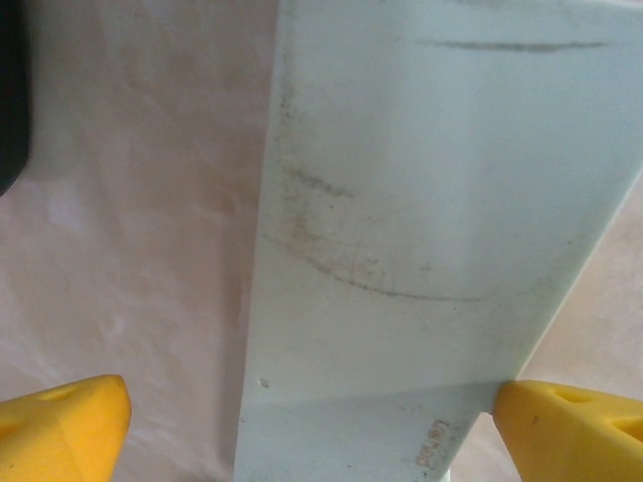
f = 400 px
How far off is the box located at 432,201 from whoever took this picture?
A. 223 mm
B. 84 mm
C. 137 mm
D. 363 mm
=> B.
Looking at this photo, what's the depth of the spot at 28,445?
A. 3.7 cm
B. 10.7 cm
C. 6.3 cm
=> C.
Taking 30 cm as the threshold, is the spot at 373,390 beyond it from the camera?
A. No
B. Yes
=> A.
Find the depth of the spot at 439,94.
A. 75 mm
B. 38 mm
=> A.
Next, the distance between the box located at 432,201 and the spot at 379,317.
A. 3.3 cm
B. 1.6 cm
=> A.
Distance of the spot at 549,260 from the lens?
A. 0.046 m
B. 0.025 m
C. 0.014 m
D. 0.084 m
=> D.
